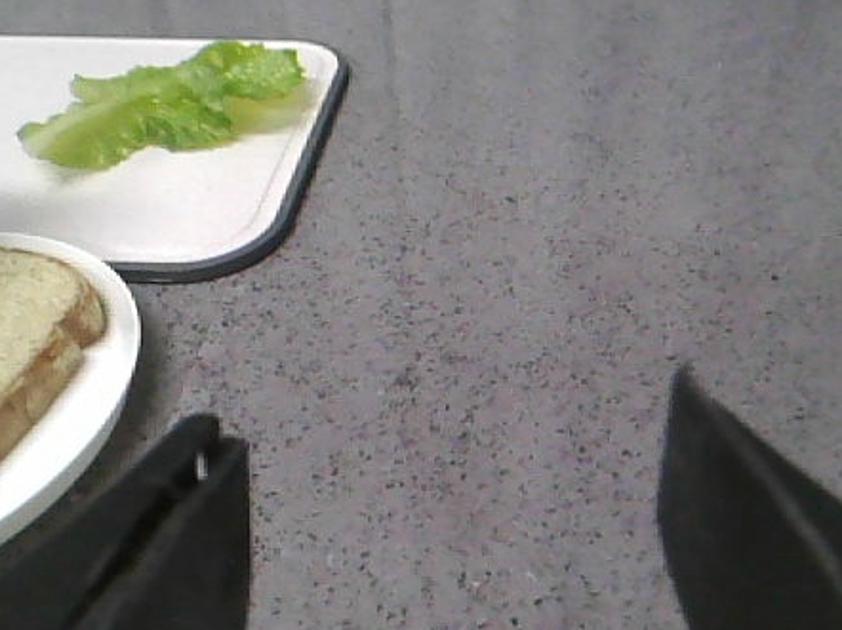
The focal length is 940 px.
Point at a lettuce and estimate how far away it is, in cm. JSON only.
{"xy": [235, 88], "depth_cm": 51.2}
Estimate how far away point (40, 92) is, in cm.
56.1
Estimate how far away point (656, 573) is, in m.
0.291
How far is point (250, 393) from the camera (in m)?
0.358
